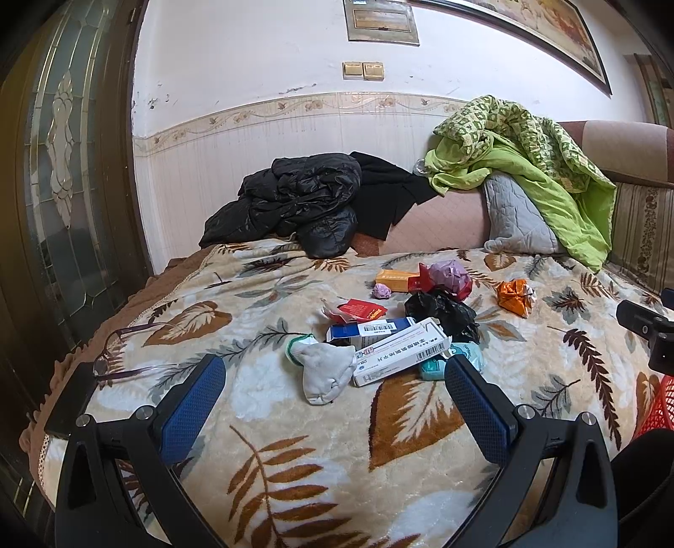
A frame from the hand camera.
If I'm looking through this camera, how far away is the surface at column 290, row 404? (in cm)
24.1 cm
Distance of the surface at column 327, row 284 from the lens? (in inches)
19.4 in
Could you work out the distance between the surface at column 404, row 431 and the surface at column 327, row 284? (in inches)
12.9 in
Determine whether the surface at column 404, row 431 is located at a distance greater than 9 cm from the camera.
yes
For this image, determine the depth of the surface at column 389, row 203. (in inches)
29.7 in
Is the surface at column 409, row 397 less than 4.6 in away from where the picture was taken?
no
